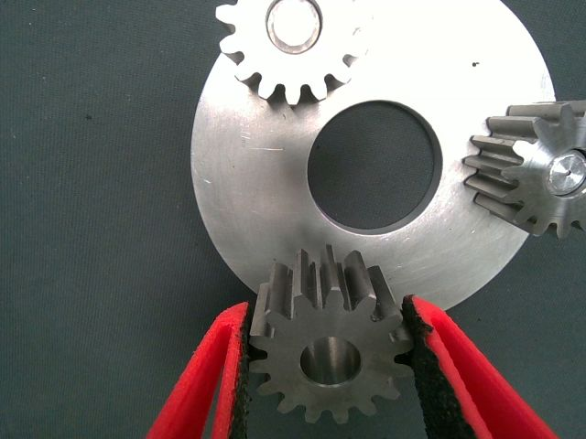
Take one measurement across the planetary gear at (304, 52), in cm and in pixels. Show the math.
Real size ≈ 3.7 cm
Opposite edges: (223, 52), (357, 52)
Size in pixels = 357 - 223 = 134 px
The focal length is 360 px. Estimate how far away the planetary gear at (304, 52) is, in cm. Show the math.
Depth = focal length * real size / size in pixels = 360 * 3.7 / 134 = 9.9 cm
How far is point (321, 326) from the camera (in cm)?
8.4
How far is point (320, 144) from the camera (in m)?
0.136
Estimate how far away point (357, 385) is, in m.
0.091
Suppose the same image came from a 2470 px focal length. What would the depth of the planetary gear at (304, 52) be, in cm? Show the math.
Depth = focal length * real size / size in pixels = 2470 * 3.7 / 134 = 68.2 cm
